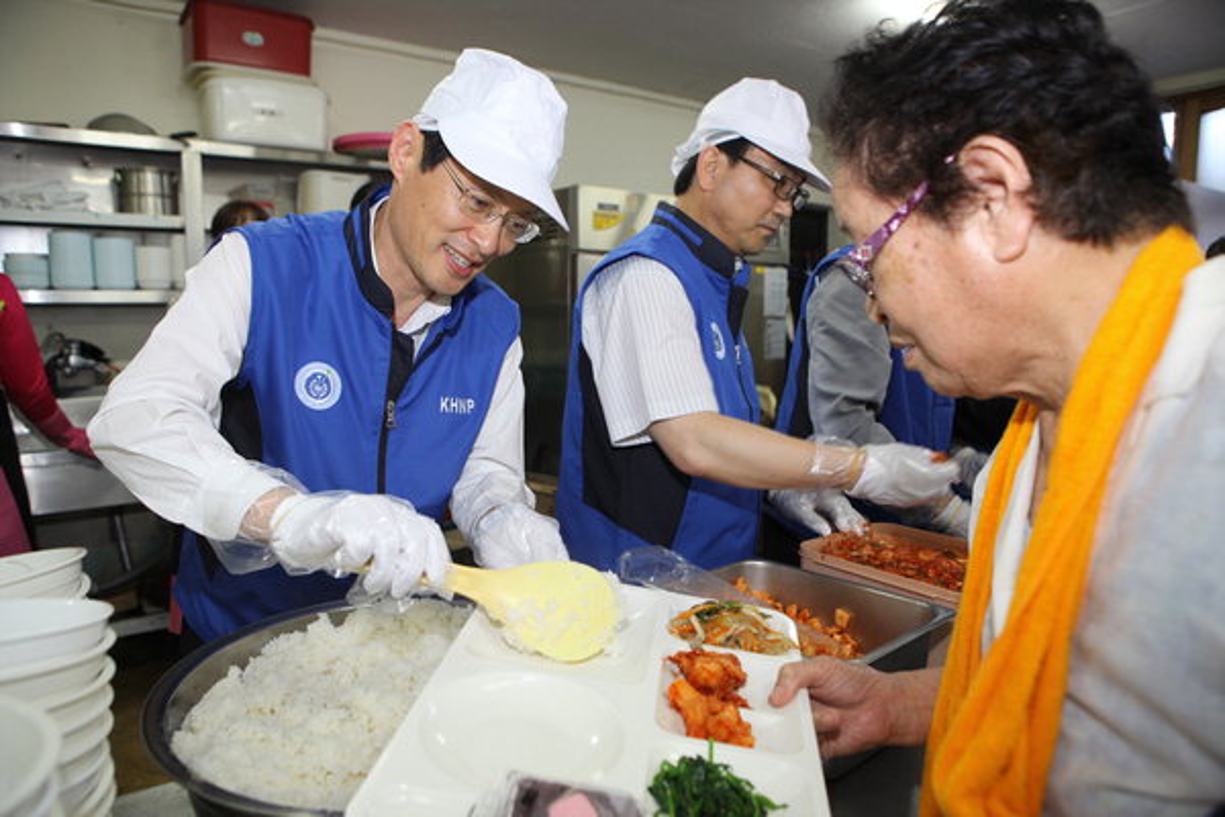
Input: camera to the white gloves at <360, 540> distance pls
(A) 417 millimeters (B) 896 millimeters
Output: B
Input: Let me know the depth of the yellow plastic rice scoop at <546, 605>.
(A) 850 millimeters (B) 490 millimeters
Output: A
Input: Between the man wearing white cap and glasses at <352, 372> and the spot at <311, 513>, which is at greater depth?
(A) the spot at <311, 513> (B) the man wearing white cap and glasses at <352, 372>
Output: B
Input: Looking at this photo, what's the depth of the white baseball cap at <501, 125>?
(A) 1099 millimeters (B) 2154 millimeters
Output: A
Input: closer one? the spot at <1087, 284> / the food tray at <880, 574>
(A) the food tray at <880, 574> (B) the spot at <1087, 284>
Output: B
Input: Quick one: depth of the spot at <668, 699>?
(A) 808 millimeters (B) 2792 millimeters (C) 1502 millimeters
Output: A
